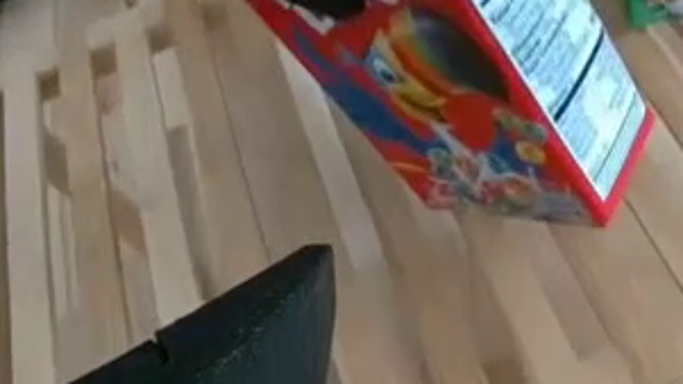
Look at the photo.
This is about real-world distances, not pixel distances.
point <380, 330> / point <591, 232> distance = 76 mm
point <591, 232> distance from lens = 234 mm
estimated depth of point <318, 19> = 192 mm
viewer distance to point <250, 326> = 80 mm
